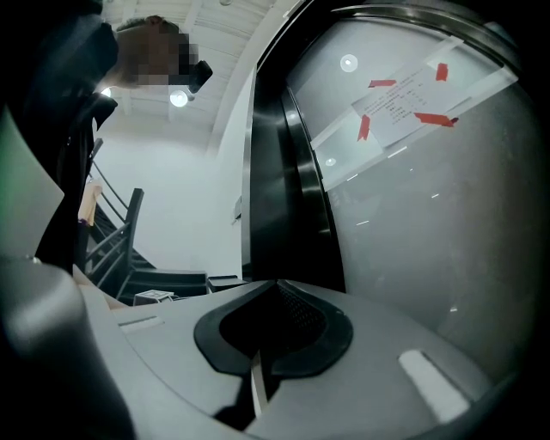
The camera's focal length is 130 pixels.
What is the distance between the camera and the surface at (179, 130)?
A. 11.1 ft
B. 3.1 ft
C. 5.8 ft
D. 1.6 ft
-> A
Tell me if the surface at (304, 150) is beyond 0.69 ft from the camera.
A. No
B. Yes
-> B
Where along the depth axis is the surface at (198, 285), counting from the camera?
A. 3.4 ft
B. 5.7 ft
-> B
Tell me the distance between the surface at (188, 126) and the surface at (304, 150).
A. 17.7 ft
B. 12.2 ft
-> A
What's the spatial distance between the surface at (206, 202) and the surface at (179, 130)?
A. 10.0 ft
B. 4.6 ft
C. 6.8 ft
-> A
